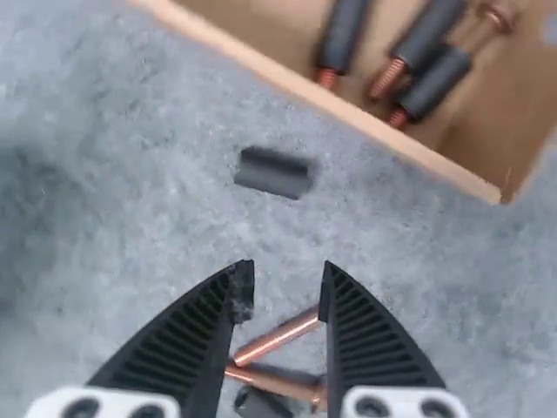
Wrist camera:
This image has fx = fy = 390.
- the lone black sleeve at x=274, y=171 camera depth: 19 centimetres
- d(the lone black sleeve at x=274, y=171, the cardboard box at x=348, y=114): 7 centimetres
- viewer distance to the cardboard box at x=348, y=114: 13 centimetres
- camera proximity the spot at pixel x=491, y=268 vs the spot at pixel x=17, y=69: The spot at pixel x=17, y=69
